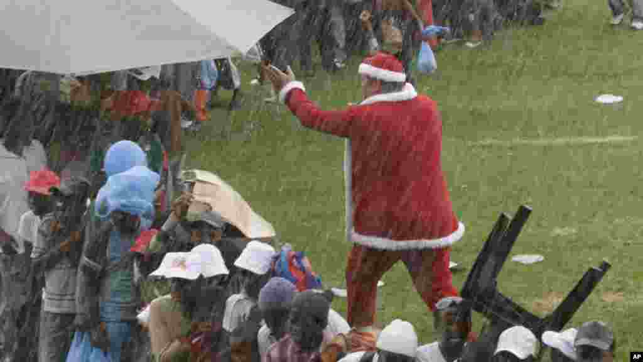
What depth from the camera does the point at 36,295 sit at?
661 inches

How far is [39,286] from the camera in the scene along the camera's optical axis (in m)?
16.6

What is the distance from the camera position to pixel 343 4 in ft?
125

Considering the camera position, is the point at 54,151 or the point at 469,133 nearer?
the point at 54,151

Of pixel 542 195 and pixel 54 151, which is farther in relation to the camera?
pixel 542 195

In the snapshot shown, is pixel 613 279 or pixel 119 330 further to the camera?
pixel 613 279

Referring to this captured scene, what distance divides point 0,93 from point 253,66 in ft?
56.3

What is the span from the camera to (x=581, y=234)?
21.4 meters

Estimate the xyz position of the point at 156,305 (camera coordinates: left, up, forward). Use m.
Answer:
(0.85, -0.64, 13.61)

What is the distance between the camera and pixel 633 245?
808 inches

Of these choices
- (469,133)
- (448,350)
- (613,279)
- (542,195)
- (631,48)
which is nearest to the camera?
(448,350)

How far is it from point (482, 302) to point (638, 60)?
21767mm

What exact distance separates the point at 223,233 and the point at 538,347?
384 centimetres

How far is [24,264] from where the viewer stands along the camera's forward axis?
16753mm

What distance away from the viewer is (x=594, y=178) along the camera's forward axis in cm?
2441

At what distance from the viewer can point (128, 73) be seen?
849 inches

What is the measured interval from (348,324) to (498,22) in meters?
24.7

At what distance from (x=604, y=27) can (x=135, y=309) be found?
994 inches

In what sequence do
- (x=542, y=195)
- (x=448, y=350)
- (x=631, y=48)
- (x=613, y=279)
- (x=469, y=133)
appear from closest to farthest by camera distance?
1. (x=448, y=350)
2. (x=613, y=279)
3. (x=542, y=195)
4. (x=469, y=133)
5. (x=631, y=48)

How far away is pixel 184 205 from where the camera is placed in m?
15.2

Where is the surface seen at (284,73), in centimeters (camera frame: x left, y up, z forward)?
(24, 68, 1663)

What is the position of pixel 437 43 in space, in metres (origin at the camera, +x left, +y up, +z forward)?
(-1.62, 1.92, 36.94)

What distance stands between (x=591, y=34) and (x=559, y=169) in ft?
44.4
